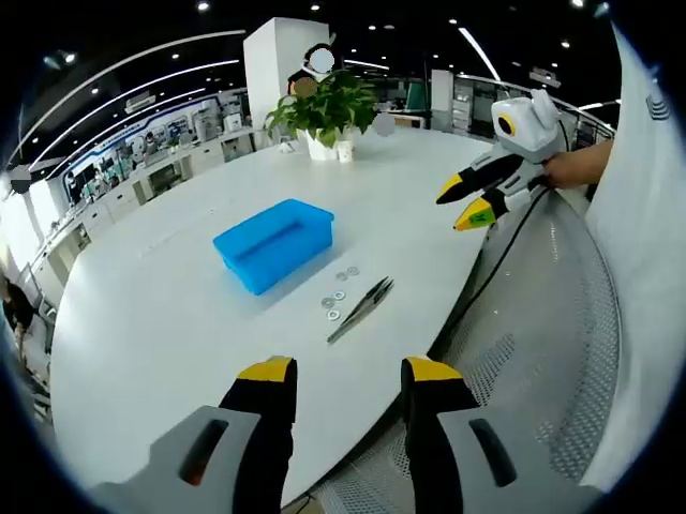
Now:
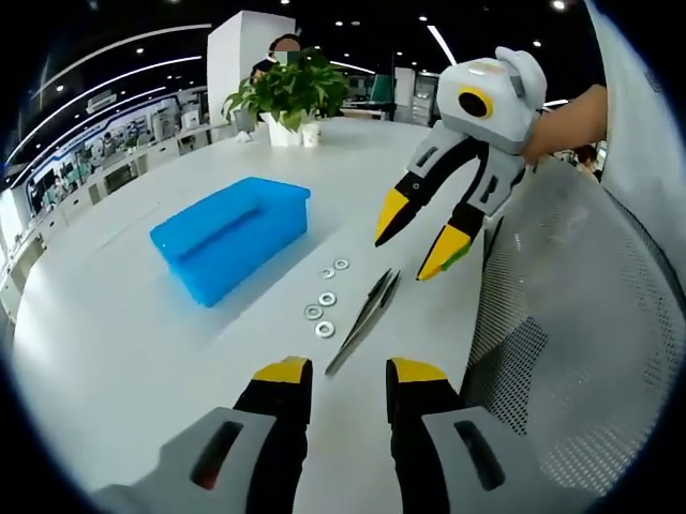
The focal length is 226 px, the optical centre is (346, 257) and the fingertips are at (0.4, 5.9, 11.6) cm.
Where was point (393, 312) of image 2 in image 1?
[384, 306]
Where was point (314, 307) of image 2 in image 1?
[329, 300]
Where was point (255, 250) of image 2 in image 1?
[293, 256]
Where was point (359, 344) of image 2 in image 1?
[354, 326]
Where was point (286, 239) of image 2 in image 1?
[316, 249]
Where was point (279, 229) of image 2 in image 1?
[311, 242]
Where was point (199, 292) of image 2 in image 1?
[251, 284]
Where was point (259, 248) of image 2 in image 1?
[296, 255]
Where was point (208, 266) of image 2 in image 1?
[259, 265]
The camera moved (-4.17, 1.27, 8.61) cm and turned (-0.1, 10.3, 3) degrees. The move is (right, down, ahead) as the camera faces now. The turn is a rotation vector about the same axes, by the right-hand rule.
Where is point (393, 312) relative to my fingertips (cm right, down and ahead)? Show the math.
Match in image 1: (384, 306)
Lens distortion: small
With the camera's turn undone = (384, 306) rotated by (0.1, -10.3, -3) degrees = (345, 304)
Disparity in x = 345 - 393 = -48 px
Pixels from centre = 345 - 346 = -1 px
Depth = (focal length * move right - pixels from centre * move ahead) / disparity = (226 * (-4.17) - (-1) * 8.61) / (-48) = (-942.42 - (-8.61)) / (-48) = -933.81 / (-48) = 19.5 cm
Right of the camera: about 4.2 cm
Down from the camera: about 4.9 cm
Offset = (right, down, depth) - fingertips = (4.2, 4.9, 19.5) - (0.4, 5.9, 11.6) = (3.8, -1.0, 7.9) cm
Between the fingers? no
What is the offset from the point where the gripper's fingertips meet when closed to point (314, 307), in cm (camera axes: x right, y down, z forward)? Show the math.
Match in image 1: (329, 300)
Lens distortion: small
With the camera's turn undone = (329, 300) rotated by (0.1, -10.3, -3) degrees = (290, 303)
Disparity in x = 290 - 314 = -24 px
Pixels from centre = 290 - 346 = -56 px
Depth = (focal length * move right - pixels from centre * move ahead) / disparity = (226 * (-4.17) - (-56) * 8.61) / (-24) = (-942.42 - (-482.16)) / (-24) = -460.26 / (-24) = 19.2 cm
Right of the camera: about -2.8 cm
Down from the camera: about 4.4 cm
Offset = (right, down, depth) - fingertips = (-2.8, 4.4, 19.2) - (0.4, 5.9, 11.6) = (-3.2, -1.5, 7.6) cm
Between the fingers? no
